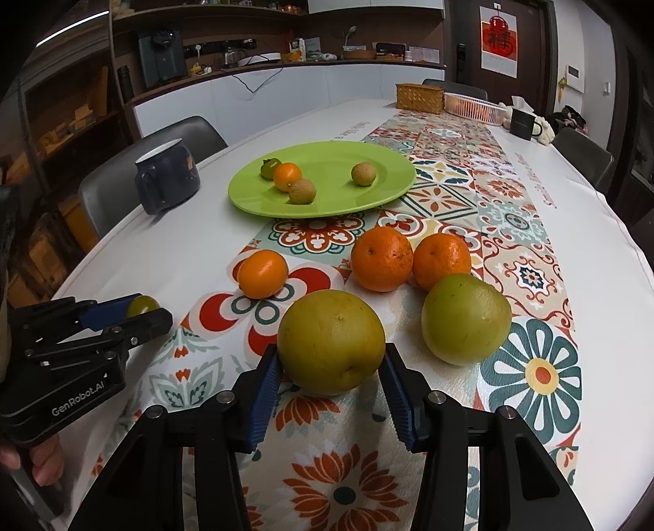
Measured along the camera's axes, the move that sends the small brown fruit at 303,190 to where the green plate at 325,163 is comes to 2.0 centimeters right, 7.7 centimeters up and 9.2 centimeters forward.
To reach the small brown fruit at 303,190, the dark blue mug would have to move horizontally in the image, toward the right.
Vertical direction in the photo, the dark blue mug to the small orange fruit at 262,275: down.
toward the small orange fruit at 262,275, the camera-relative depth direction for the dark blue mug: closer
